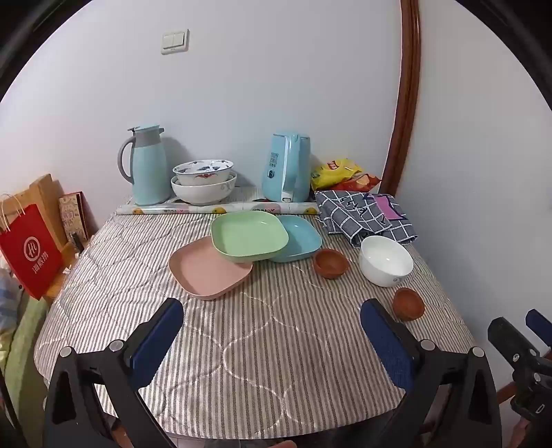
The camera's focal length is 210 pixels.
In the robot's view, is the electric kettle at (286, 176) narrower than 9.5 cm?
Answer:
nope
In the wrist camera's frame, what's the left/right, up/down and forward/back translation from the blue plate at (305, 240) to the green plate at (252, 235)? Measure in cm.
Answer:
left 11.8 cm, then up 1.0 cm, then back 4.3 cm
